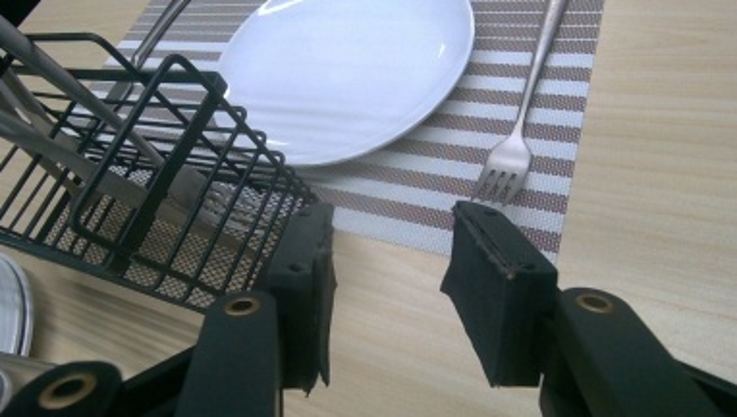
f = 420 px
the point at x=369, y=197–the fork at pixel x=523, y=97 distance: 0.113 meters.
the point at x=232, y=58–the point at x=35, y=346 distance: 0.256 meters.
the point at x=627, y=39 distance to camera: 0.262 meters.
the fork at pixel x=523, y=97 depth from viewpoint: 0.259 meters.
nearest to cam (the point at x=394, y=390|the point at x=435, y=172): The point at x=394, y=390.
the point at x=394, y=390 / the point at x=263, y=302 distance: 0.159 meters.
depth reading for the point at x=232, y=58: 0.342 meters.
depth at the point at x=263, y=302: 0.070 meters.
